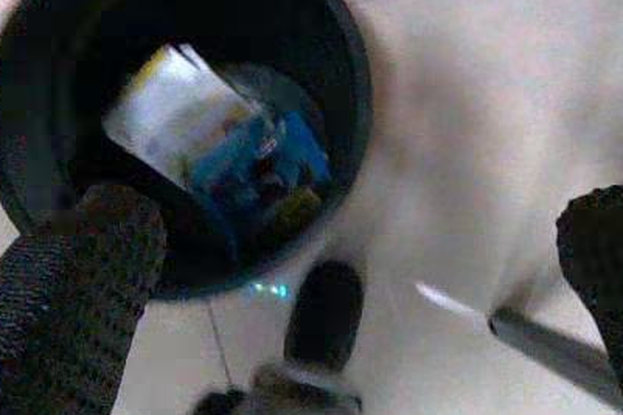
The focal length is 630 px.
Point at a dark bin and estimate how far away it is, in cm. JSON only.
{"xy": [70, 66], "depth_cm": 50.4}
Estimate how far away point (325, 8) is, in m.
0.424
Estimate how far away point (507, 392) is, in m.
0.619
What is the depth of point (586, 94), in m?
0.647
